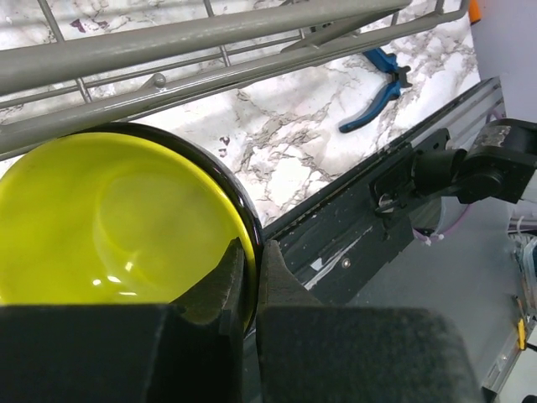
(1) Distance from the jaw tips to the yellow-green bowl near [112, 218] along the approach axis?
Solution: Estimated 1.1 centimeters.
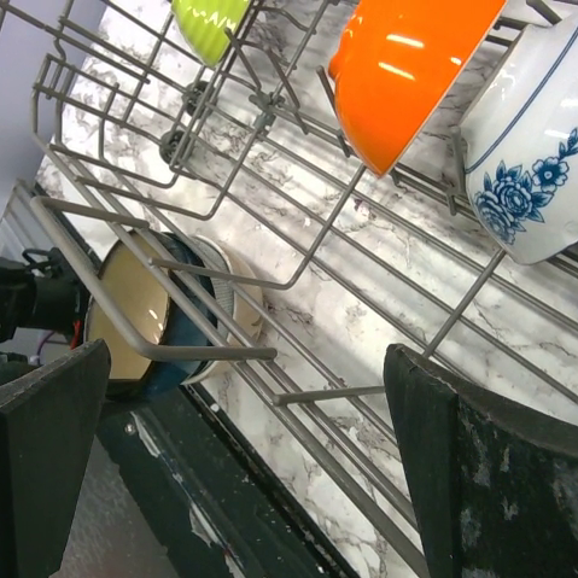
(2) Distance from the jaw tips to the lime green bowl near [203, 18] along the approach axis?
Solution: Estimated 28.9 centimeters.
